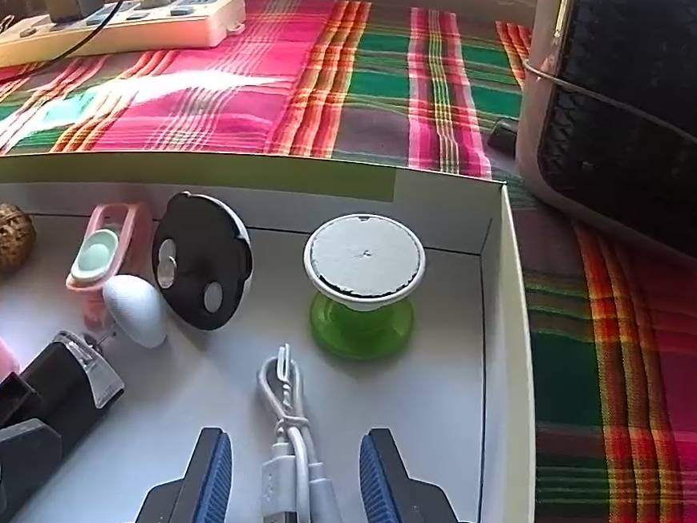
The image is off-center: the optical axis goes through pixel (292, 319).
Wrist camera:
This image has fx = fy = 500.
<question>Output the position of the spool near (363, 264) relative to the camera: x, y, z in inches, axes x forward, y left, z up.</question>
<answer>[5.2, -0.8, 0.6]</answer>
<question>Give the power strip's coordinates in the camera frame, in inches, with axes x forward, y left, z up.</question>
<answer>[12.1, 2.8, 8.5]</answer>
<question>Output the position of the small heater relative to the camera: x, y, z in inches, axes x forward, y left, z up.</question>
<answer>[4.5, -5.1, 3.3]</answer>
